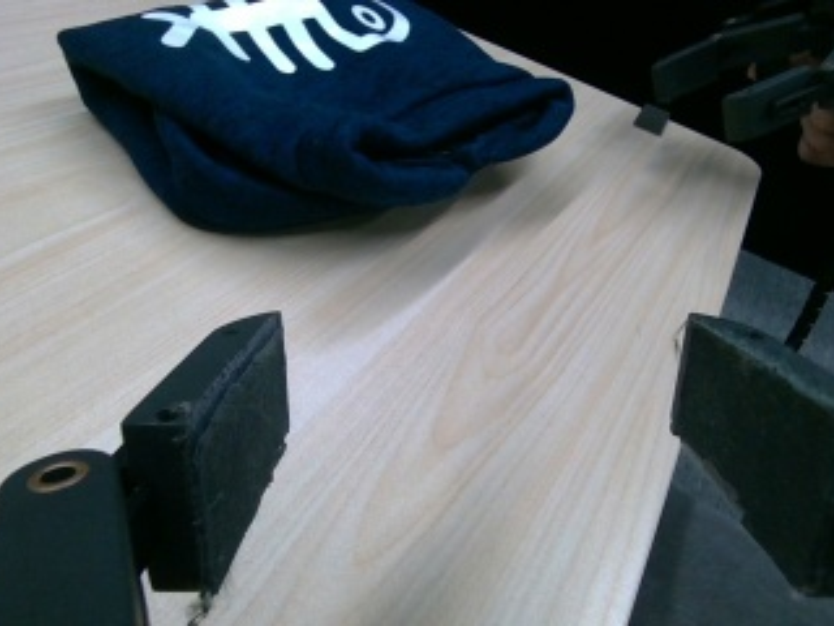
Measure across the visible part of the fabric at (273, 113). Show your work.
Real size ≈ 21.4 cm
Edge pixels: (106, 130), (565, 84)
Size in pixels = √((565 − 106)² + (130 − 84)²) = 461 px
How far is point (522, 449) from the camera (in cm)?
18.4
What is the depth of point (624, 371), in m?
0.220
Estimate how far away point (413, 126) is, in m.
0.246
